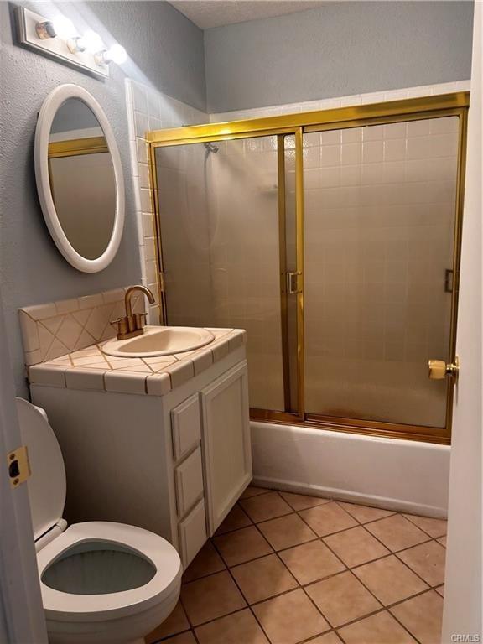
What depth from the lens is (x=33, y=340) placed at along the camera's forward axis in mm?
1659

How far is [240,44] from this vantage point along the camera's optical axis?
9.25ft

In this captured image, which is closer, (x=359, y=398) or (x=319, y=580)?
(x=319, y=580)

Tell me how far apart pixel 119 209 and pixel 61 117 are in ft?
1.46

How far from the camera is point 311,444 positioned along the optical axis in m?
2.34

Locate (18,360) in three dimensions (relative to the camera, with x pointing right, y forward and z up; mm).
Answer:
(-764, 1629, -130)

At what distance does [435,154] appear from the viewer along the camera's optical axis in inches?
83.4

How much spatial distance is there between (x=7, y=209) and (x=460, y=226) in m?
1.79

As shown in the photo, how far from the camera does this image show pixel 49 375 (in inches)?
64.1

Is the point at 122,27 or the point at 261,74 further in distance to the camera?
the point at 261,74

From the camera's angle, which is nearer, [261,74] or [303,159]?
[303,159]

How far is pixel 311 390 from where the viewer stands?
2.44m

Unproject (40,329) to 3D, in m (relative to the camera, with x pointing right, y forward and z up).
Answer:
(-0.71, 1.69, -0.03)

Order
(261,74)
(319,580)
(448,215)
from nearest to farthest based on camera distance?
(319,580) → (448,215) → (261,74)

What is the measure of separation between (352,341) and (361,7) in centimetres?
181

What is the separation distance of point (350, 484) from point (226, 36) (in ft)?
8.58

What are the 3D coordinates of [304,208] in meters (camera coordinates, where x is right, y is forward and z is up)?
(0.30, 2.29, 0.55)

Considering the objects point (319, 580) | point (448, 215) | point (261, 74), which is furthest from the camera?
point (261, 74)

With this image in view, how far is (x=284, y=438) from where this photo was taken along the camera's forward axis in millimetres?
2375

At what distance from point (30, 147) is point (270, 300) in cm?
129

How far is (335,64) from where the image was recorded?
268 cm

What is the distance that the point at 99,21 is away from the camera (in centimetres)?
200

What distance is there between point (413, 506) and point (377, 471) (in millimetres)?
212
